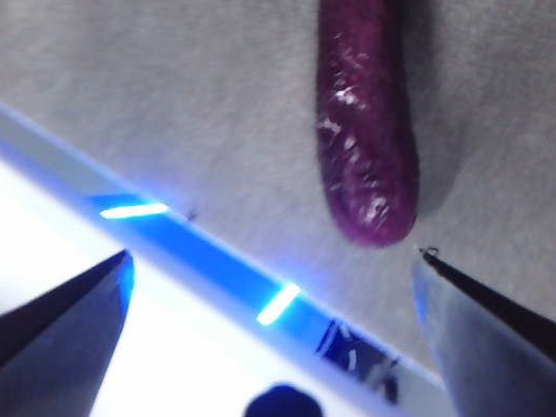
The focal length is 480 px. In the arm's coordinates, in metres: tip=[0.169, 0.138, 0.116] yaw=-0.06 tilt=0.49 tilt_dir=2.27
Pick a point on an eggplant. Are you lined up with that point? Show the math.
Eggplant: pixel (366, 139)
Where the gripper would land: (342, 237)
Gap right in the image ≈ 0.011 m
Gap up in the image ≈ 0.041 m
Image right, in the arm's axes = (cos(yaw), sin(yaw)) = (cos(-0.06), sin(-0.06)) = (0.998, -0.060)
Image up, in the arm's axes = (-sin(yaw), cos(yaw)) = (0.060, 0.998)
Move = gap right × image right + gap up × image up = 0.011 × (0.998, -0.060) + 0.041 × (0.060, 0.998) = (0.013, 0.040) m
Target = tip + move = (0.169, 0.138) + (0.013, 0.040) = (0.182, 0.178) m
Length of the move = √(0.013² + 0.040²) = 0.042 m
Lined up (within 0.02 m)? 0.042 ≥ 0.02, so no
